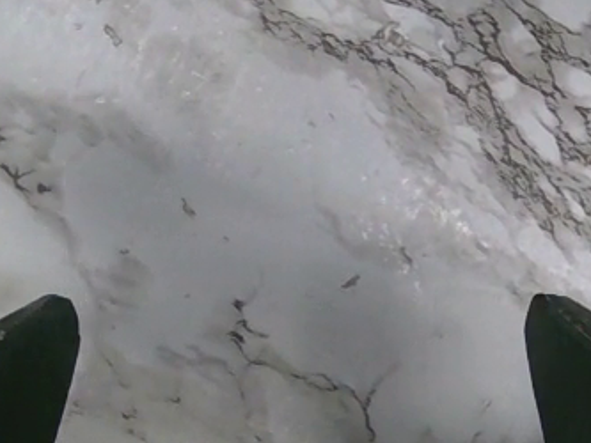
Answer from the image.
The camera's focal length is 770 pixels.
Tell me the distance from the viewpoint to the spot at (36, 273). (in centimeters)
22.6
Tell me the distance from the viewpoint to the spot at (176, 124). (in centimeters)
22.7
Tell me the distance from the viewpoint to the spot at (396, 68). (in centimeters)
23.7
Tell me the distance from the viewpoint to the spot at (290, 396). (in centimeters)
24.4
